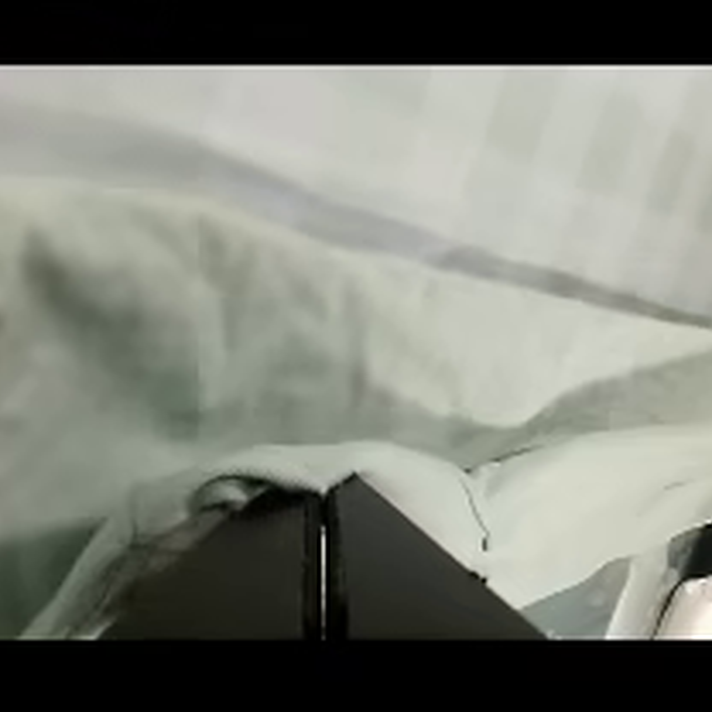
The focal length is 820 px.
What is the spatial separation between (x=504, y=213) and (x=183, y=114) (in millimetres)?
156

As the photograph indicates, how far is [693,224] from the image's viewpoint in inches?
18.33

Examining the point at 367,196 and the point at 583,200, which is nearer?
the point at 367,196

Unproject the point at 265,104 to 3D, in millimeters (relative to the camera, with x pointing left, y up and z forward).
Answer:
(24, 65, 214)

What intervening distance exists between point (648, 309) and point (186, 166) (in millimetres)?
331

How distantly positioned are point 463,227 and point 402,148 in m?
0.051

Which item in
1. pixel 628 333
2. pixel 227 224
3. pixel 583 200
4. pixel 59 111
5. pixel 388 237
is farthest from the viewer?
pixel 628 333

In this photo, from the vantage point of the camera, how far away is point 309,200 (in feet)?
0.779

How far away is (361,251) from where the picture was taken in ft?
0.863

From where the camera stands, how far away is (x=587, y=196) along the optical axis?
0.361 metres

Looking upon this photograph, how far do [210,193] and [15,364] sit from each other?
65 millimetres

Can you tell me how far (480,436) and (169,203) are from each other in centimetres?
20.2

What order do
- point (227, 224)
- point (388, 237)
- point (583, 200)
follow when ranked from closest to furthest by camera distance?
point (227, 224), point (388, 237), point (583, 200)

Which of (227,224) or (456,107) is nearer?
(227,224)

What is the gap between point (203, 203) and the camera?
0.687 ft

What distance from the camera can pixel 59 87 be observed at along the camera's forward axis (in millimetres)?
172

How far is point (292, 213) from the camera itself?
0.770 feet

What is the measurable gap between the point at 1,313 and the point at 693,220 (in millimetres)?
395

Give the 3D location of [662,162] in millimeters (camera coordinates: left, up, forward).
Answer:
(-150, 95, 407)

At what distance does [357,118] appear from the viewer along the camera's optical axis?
24.1 cm

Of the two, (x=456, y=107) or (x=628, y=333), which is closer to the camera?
(x=456, y=107)

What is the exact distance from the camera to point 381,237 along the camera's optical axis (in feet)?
0.878

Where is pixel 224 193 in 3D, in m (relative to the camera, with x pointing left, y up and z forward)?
(0.034, 0.042, 0.214)
